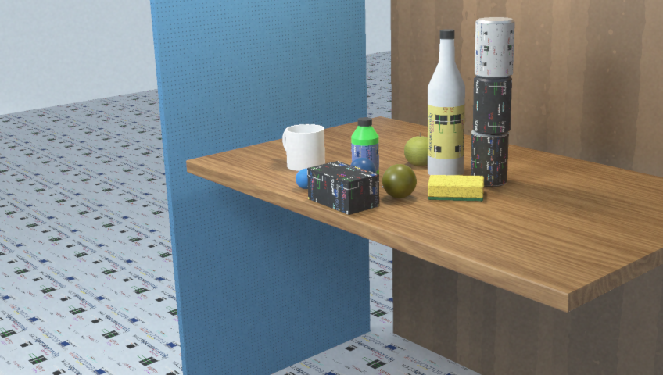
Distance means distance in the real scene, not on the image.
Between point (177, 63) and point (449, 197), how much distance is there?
0.742 m

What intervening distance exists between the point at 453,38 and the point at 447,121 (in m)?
0.168

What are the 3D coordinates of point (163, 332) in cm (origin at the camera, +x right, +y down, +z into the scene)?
(-51.7, 44.5, 268.6)

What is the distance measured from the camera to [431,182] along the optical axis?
5.557 feet

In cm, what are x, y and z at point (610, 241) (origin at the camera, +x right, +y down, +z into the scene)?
(46.3, 9.0, 145.3)

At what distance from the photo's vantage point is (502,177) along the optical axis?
5.749ft

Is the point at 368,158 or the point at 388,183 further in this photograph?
the point at 368,158

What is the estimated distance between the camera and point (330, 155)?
202.4 centimetres

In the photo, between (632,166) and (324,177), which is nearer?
(324,177)

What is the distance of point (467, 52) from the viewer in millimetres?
2182

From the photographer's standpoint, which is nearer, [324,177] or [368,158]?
[324,177]

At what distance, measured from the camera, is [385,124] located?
7.544 ft

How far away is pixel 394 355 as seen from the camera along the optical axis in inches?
98.76

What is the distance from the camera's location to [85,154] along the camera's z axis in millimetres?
4761

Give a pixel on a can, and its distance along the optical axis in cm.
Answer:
[489,158], 173.3 cm

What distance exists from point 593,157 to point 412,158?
0.422 meters

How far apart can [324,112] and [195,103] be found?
40.7 centimetres

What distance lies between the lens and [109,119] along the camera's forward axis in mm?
5564
